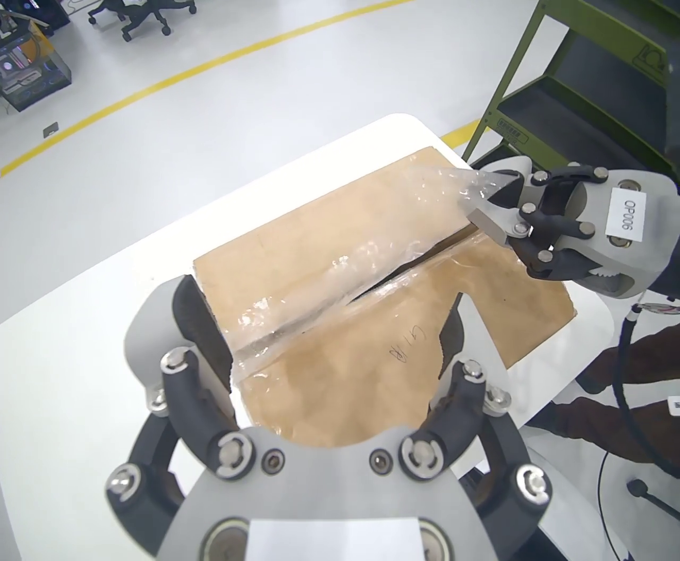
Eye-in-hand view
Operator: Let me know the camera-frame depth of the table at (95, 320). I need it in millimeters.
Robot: 412
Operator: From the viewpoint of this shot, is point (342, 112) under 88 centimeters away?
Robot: No.
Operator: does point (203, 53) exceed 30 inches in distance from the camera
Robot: Yes.
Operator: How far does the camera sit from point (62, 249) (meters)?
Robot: 1.15
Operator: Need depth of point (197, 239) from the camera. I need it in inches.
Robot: 18
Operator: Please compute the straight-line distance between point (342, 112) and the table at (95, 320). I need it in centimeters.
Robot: 153
